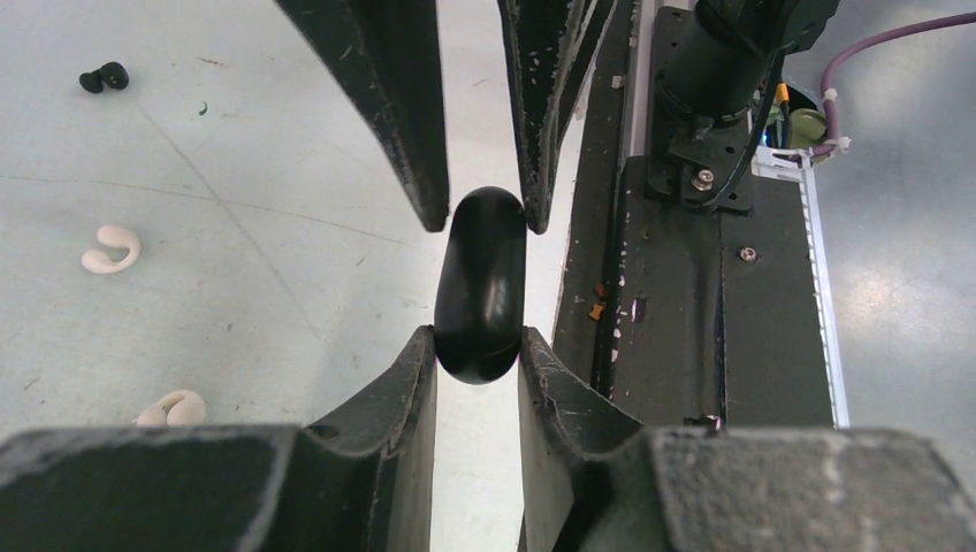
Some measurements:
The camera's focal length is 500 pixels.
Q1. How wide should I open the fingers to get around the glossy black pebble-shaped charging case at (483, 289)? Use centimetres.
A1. 2.3 centimetres

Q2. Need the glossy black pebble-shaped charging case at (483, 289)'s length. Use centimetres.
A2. 5.9 centimetres

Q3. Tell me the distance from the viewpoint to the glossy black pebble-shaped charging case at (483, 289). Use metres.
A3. 0.127 metres

